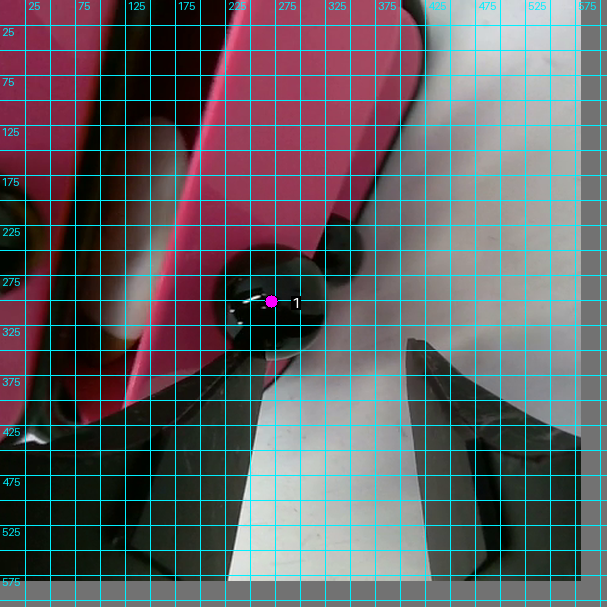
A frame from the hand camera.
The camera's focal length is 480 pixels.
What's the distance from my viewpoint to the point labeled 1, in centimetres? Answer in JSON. {"answer_cm": 12.6}
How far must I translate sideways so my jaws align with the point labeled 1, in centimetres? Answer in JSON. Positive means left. {"left_cm": 1.5}
